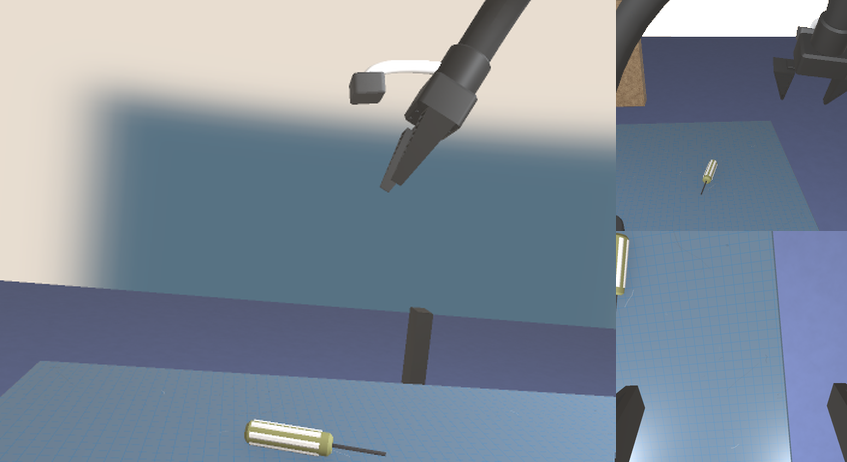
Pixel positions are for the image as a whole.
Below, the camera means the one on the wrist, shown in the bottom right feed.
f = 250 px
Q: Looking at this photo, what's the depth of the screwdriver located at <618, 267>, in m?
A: 0.309 meters
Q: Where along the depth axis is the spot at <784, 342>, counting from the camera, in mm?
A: 1071 millimeters
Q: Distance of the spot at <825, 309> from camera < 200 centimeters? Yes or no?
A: yes
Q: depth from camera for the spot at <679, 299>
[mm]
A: 326 millimeters
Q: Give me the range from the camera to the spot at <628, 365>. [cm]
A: 34.9 centimeters
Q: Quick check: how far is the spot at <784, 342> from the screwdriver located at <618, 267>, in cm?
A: 85.0 centimeters
